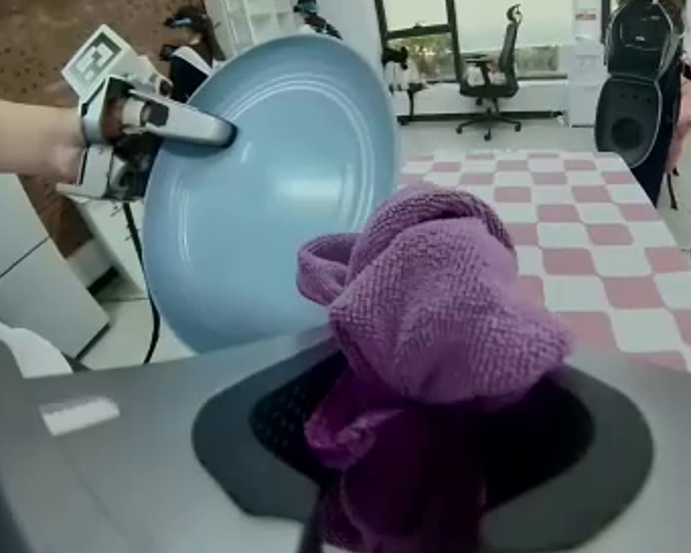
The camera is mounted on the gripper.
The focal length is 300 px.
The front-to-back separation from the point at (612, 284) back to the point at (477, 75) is 189 centimeters.
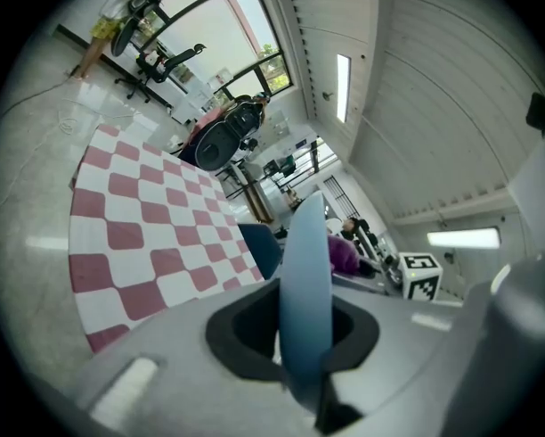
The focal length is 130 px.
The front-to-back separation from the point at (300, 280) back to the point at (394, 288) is 6 centimeters.
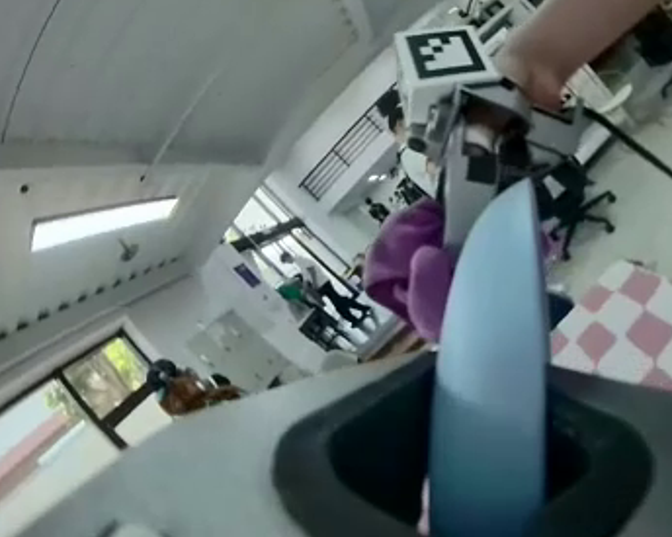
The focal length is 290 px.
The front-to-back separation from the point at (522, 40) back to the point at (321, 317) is 509 centimeters.
